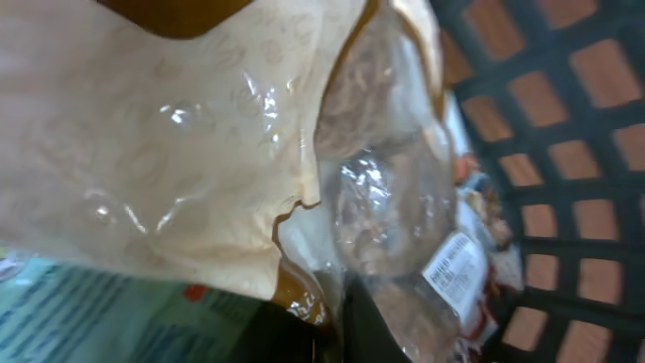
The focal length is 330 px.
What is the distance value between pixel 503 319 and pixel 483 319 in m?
0.01

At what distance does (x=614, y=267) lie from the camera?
0.13 metres

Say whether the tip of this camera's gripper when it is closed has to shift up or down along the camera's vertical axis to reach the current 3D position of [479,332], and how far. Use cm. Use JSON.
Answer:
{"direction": "down", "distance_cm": 3.5}

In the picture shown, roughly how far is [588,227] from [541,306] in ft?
0.13

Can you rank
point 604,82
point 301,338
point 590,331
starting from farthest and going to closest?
point 590,331 → point 604,82 → point 301,338

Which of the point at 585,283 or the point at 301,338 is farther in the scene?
the point at 585,283

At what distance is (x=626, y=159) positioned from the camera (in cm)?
11.6

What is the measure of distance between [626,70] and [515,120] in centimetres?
3.8

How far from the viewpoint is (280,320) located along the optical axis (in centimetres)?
6.8

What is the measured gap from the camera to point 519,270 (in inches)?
6.27

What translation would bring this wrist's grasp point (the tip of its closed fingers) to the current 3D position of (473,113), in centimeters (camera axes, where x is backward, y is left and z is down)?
(-5.2, -6.8, -6.5)

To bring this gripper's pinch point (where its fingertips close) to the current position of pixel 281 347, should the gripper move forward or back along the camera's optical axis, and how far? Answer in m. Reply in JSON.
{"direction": "back", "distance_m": 0.035}

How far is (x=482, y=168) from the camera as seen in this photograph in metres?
0.16

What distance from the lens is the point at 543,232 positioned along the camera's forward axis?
153 millimetres

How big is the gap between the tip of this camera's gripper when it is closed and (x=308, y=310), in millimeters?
21

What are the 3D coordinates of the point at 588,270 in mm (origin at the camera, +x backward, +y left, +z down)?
(-138, -112, 38)

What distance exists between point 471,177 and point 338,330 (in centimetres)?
11.3

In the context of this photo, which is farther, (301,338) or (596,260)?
(596,260)

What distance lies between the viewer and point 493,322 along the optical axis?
15.2 centimetres

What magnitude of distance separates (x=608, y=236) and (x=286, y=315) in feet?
0.45

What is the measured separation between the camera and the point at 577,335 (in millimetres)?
131

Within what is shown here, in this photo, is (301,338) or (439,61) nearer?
(301,338)

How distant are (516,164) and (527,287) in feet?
0.20

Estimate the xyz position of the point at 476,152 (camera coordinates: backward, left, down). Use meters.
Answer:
(-0.156, -0.073, -0.014)

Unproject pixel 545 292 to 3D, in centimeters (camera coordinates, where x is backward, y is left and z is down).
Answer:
(-14.9, -10.2, 5.1)

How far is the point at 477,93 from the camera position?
141 mm

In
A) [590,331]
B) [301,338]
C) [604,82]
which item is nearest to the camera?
[301,338]
